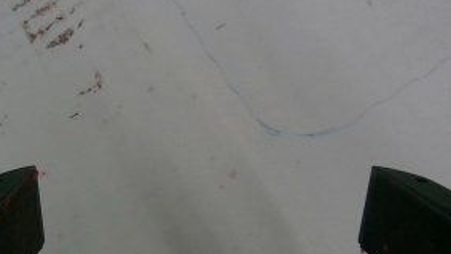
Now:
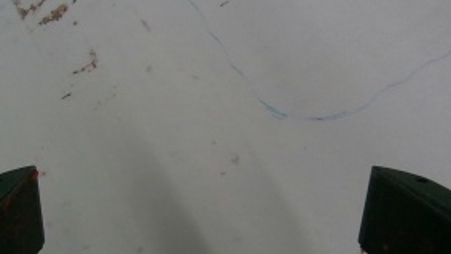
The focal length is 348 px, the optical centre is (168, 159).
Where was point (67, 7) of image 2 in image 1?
[73, 31]
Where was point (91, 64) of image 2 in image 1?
[97, 85]
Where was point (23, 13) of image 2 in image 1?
[31, 37]
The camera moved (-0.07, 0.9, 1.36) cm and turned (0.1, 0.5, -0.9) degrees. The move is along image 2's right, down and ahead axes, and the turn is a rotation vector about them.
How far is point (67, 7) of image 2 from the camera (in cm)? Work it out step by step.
Match in image 1: (73, 31)
Lens distortion: small
Corrected for the turn = (73, 31) rotated by (-0.1, -0.5, 0.9) degrees = (72, 30)
Parallax in y = 30 - 7 = 23 px
Pixels from centre = 30 - 159 = -129 px
Depth = (focal length × move down - pixels from centre × move ahead) / parallax = (348 × 0.9 - (-129) × 1.36) / 23 = (313.2 - (-175.44)) / 23 = 488.64 / 23 = 21.2 cm
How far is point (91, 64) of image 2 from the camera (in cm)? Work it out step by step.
Match in image 1: (97, 85)
Lens distortion: small
Corrected for the turn = (97, 85) rotated by (-0.1, -0.5, 0.9) degrees = (95, 84)
Parallax in y = 84 - 64 = 20 px
Pixels from centre = 84 - 159 = -75 px
Depth = (focal length × move down - pixels from centre × move ahead) / parallax = (348 × 0.9 - (-75) × 1.36) / 20 = (313.2 - (-102)) / 20 = 415.2 / 20 = 20.8 cm
